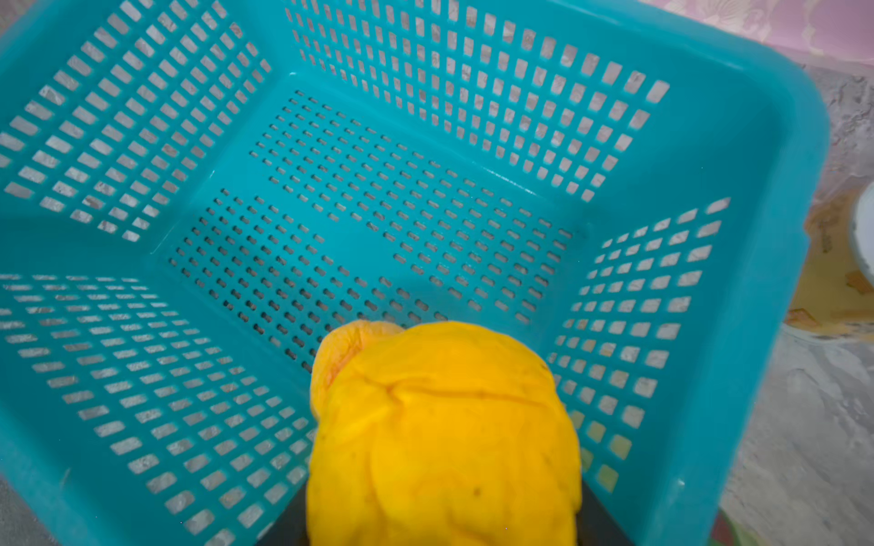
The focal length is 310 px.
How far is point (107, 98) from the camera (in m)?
0.187
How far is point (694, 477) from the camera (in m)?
0.086
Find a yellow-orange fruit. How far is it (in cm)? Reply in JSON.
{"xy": [439, 426], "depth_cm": 6.2}
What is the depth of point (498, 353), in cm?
7.6
